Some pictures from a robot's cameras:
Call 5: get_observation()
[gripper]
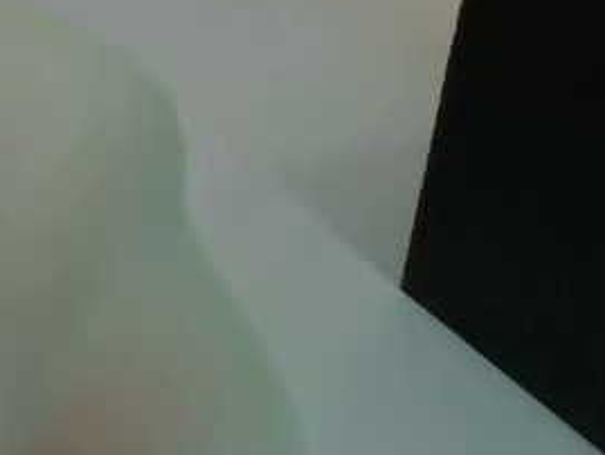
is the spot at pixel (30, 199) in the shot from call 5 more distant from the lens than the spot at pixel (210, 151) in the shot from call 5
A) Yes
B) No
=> B)
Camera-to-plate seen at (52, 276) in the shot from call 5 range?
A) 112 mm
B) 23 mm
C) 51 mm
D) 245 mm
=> D)
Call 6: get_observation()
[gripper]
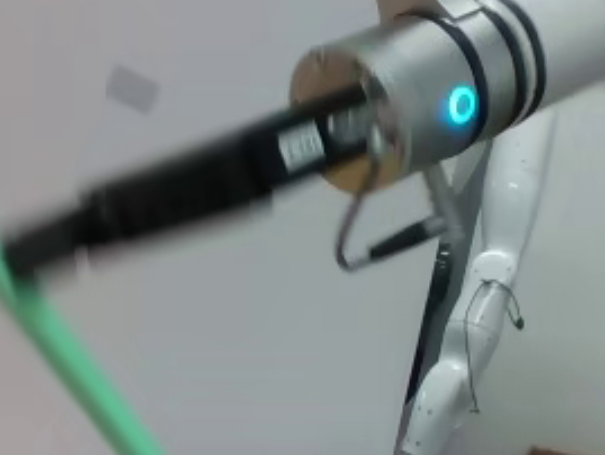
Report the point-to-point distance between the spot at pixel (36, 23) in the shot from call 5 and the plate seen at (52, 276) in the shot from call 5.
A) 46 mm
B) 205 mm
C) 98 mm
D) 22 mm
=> A)
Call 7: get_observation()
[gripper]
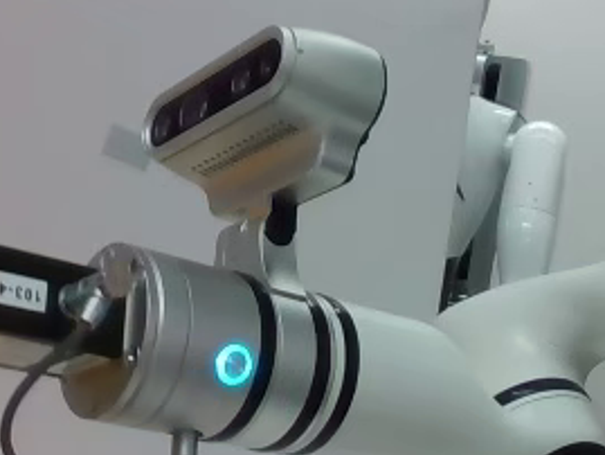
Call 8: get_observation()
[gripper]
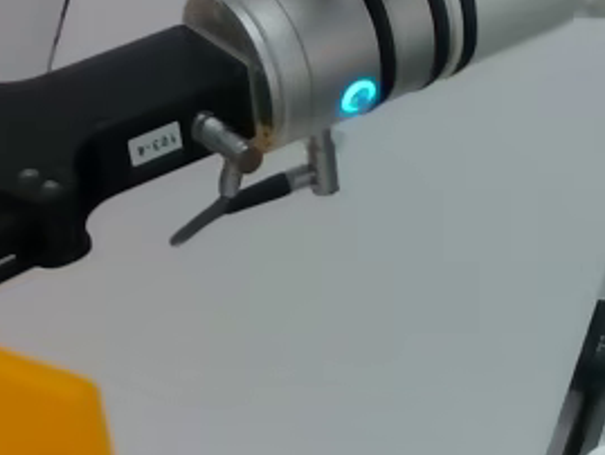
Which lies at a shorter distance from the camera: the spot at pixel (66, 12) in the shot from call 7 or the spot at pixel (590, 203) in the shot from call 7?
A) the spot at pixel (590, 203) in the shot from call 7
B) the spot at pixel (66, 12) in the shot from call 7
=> B)
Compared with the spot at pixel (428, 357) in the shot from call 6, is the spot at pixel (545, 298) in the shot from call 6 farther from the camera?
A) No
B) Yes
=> B)
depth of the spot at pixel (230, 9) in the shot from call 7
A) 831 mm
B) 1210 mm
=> A)
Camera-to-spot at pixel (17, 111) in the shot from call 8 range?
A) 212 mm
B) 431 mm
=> B)
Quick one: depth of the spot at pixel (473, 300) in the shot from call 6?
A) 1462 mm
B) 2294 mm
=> B)
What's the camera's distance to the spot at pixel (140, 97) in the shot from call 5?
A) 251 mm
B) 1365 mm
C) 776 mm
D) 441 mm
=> A)
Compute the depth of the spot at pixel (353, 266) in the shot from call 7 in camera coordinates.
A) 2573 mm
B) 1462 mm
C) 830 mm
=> C)
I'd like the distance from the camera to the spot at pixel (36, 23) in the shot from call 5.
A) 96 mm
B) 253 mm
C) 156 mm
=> B)
